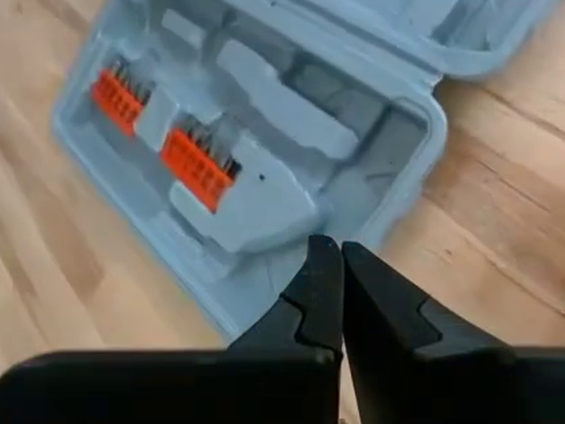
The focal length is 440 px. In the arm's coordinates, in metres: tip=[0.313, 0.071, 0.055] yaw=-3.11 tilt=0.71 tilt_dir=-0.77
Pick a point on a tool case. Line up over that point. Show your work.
Tool case: pixel (250, 119)
Going straight down, the gripper lands at: (424, 257)
Gap right in the image: about -0.072 m
Gap up in the image: about 0.060 m
Image right, in the arm's axes = (cos(yaw), sin(yaw)) = (cos(-3.11), sin(-3.11)) = (-1.000, -0.032)
Image up, in the arm's axes = (-sin(yaw), cos(yaw)) = (0.032, -1.000)
Move = gap right * image right + gap up * image up = -0.072 * (-1.000, -0.032) + 0.060 * (0.032, -1.000) = (0.074, -0.058) m
Target = tip + move = (0.313, 0.071) + (0.074, -0.058) = (0.387, 0.013) m
Length of the move = sqrt(0.074^2 + (-0.058)^2) = 0.094 m
Already lined up (within 0.02 m)? 0.094 >= 0.02, so no
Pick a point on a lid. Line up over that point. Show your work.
Lid: pixel (444, 4)
Going straight down, the gripper lands at: (424, 257)
Gap right in the image: about 0.014 m
Gap up in the image: about 0.092 m
Image right, in the arm's axes = (cos(yaw), sin(yaw)) = (cos(-3.11), sin(-3.11)) = (-1.000, -0.032)
Image up, in the arm's axes = (-sin(yaw), cos(yaw)) = (0.032, -1.000)
Move = gap right * image right + gap up * image up = 0.014 * (-1.000, -0.032) + 0.092 * (0.032, -1.000) = (-0.011, -0.092) m
Target = tip + move = (0.313, 0.071) + (-0.011, -0.092) = (0.302, -0.021) m
Length of the move = sqrt((-0.011)^2 + (-0.092)^2) = 0.093 m
Already lined up (within 0.02 m)? 0.093 >= 0.02, so no
